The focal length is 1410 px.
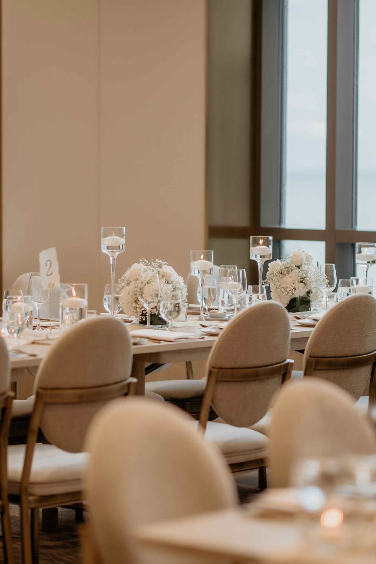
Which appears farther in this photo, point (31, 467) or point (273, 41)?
point (273, 41)

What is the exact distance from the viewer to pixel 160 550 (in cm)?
185

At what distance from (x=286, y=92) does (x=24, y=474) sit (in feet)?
23.5

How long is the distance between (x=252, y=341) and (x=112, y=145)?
519 cm

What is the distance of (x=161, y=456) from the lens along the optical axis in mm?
2294

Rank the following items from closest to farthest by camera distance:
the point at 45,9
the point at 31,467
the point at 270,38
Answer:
the point at 31,467 → the point at 45,9 → the point at 270,38

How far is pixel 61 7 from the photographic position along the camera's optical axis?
935 cm

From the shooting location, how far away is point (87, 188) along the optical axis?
9647 mm

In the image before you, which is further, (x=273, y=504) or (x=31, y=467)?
(x=31, y=467)

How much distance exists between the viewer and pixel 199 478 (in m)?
2.34

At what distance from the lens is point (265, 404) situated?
5035 mm

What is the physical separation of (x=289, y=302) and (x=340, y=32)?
3421 millimetres

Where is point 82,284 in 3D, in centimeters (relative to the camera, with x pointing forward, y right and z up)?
(518, -39, -1)

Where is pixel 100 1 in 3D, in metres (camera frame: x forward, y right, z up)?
(9.66, -0.59, 1.91)

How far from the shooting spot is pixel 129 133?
9949mm

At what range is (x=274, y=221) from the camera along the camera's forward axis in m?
11.0

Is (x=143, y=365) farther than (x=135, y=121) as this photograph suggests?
No

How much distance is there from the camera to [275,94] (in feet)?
35.8

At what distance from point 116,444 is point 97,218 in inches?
299

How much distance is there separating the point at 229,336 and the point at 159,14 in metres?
5.75

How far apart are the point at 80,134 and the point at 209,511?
7396 mm

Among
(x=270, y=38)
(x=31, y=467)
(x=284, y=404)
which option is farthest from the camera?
(x=270, y=38)

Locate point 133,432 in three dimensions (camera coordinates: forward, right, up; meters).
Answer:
(2.24, -0.09, -0.24)
